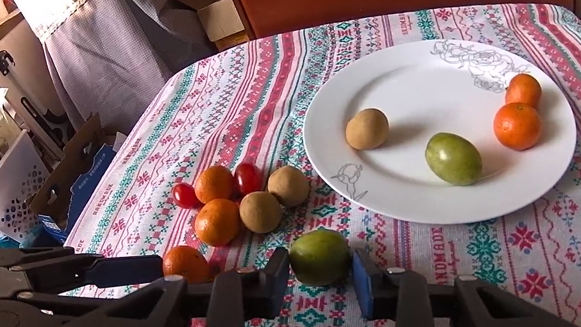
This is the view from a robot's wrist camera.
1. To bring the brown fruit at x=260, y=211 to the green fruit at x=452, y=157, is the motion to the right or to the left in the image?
right
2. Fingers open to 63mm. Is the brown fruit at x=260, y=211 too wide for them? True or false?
false
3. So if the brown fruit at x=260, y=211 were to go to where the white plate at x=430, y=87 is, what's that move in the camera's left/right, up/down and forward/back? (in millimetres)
right: 129mm, up: 97mm, forward: 62mm
